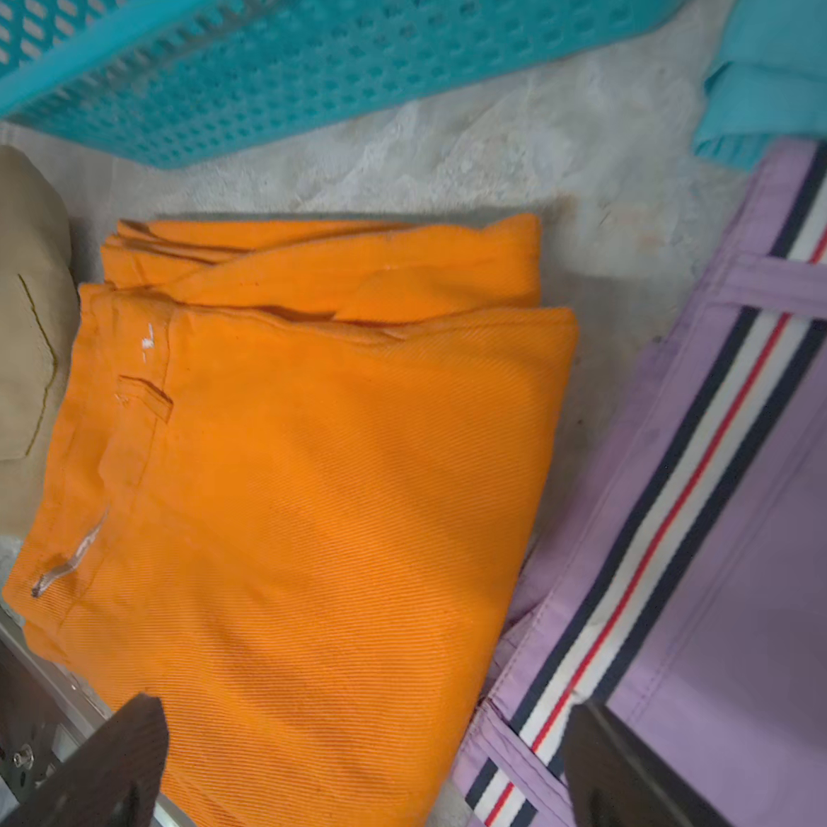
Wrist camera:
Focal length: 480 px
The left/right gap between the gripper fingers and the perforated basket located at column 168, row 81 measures 9 cm to the left.
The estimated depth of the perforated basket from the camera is 20 cm.
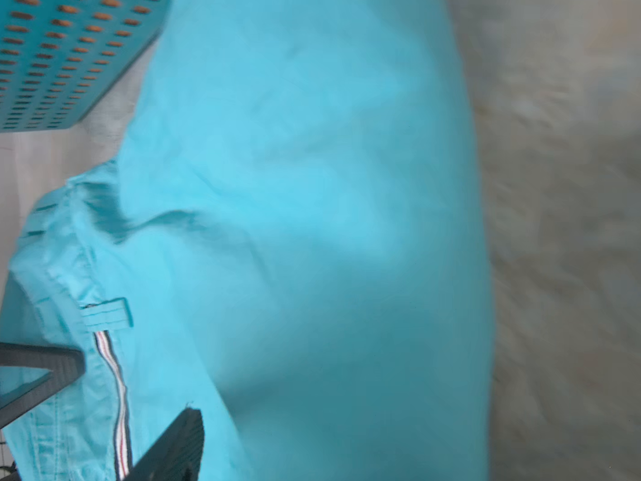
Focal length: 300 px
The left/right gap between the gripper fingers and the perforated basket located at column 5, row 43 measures 14 cm to the left.
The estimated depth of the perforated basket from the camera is 15 cm.
